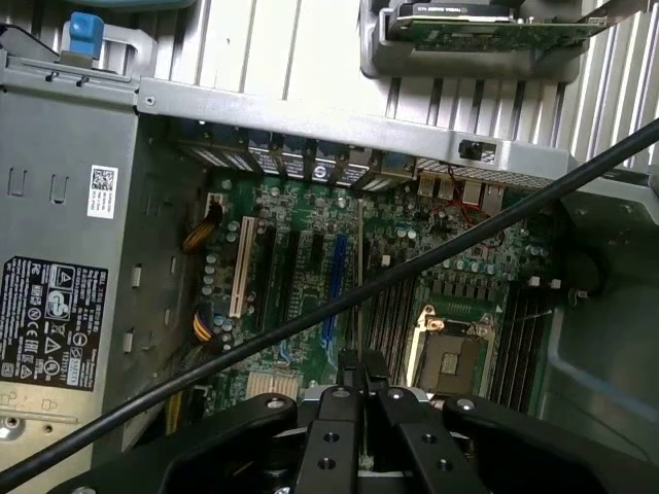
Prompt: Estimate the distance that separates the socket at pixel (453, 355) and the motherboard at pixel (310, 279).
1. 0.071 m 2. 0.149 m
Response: 2

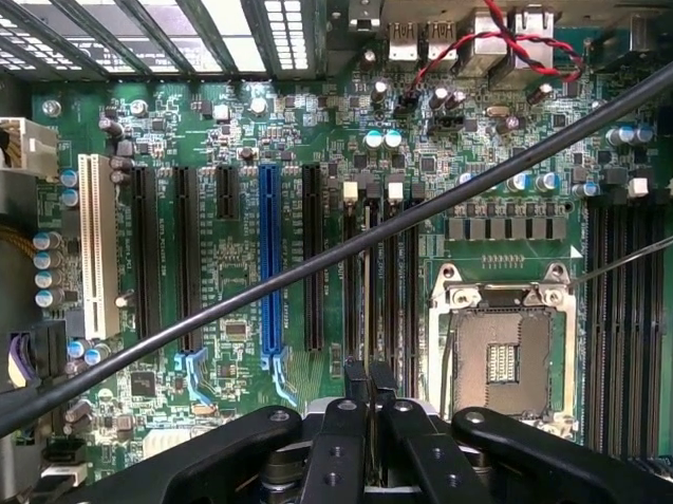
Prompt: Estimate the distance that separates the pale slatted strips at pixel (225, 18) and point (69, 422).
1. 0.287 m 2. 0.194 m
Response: 2

